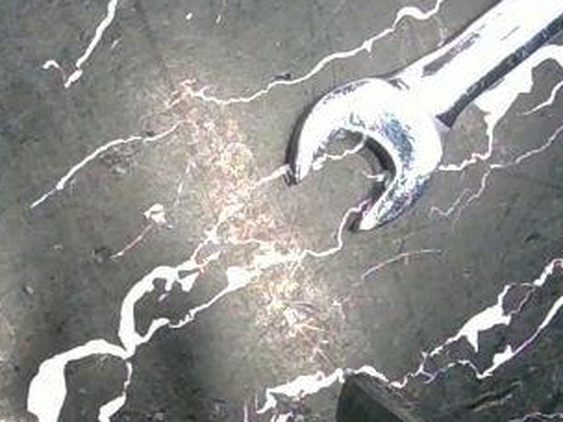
pixel (x=43, y=6) camera range (cm): 24.6
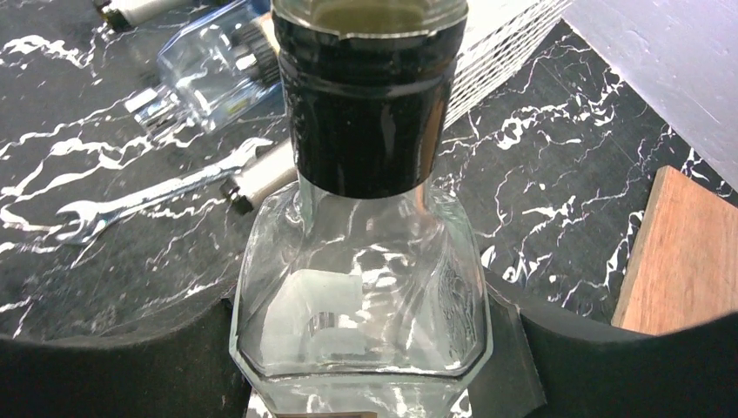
pixel (x=106, y=89) camera range (cm): 32.0
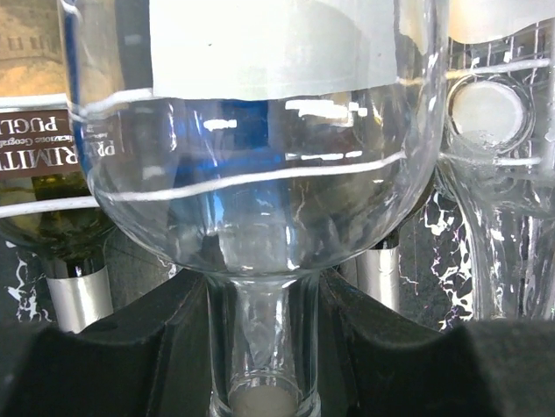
pixel (x=402, y=232) camera range (cm): 31.7
